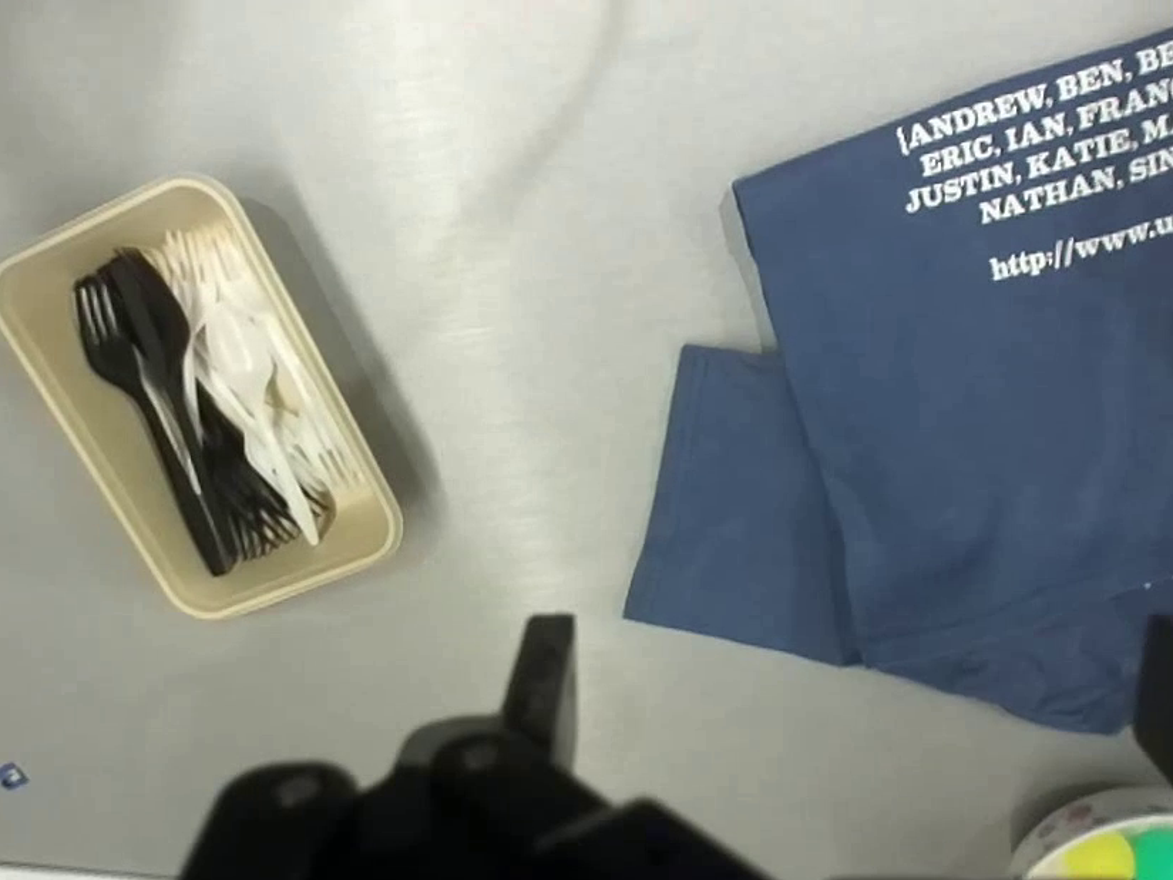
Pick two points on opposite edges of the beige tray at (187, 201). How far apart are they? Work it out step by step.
Physical size: about 22.2 cm
Edges: (91, 212), (297, 593)
Size in the image = sqrt((297 - 91)^2 + (593 - 212)^2) = 433 px
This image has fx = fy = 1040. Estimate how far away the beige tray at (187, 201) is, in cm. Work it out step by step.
Depth = focal length * physical size / size in the image = 1040 * 22.2 / 433 = 53.3 cm
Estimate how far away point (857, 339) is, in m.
0.551
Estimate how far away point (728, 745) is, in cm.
66.2
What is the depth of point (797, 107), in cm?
51.9
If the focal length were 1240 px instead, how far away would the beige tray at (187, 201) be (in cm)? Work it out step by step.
Depth = focal length * physical size / size in the image = 1240 * 22.2 / 433 = 63.6 cm
